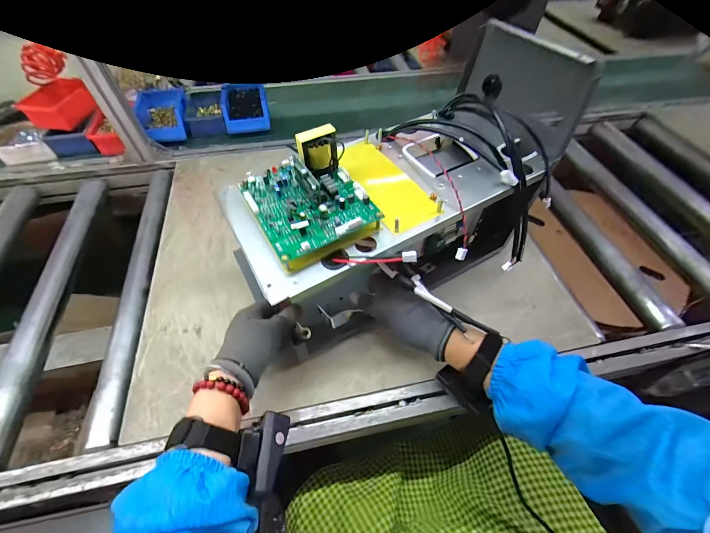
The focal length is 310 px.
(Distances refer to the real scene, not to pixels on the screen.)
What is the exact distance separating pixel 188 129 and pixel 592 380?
3.009ft

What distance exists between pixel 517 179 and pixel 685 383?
434 mm

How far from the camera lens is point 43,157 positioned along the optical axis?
70.4cm

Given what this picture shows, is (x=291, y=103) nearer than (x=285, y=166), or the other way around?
(x=285, y=166)

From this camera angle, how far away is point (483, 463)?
1.751 ft

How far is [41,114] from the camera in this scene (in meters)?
0.679

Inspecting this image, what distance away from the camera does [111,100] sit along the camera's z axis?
611 millimetres

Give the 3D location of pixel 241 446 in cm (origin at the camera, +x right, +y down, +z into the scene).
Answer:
(-10.6, 16.7, 28.8)

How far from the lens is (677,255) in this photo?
0.612m

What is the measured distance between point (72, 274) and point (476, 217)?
2.476ft

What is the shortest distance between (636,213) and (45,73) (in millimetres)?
1518

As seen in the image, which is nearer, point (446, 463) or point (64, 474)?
point (64, 474)

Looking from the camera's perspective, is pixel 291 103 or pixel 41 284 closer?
pixel 41 284

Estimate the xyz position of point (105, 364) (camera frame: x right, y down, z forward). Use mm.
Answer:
(-376, 147, 466)

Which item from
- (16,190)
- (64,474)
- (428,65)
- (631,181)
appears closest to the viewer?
(64,474)

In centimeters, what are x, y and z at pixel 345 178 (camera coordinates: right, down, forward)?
(-1.1, -10.8, 37.9)

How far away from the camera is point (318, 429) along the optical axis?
40.9 cm

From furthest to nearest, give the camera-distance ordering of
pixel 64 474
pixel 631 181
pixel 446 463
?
1. pixel 631 181
2. pixel 446 463
3. pixel 64 474

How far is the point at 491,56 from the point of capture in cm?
44.2

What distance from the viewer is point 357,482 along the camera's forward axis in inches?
20.08

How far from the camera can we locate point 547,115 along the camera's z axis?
0.408m

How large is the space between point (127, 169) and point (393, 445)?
2.815ft

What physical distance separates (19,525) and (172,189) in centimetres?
56.6
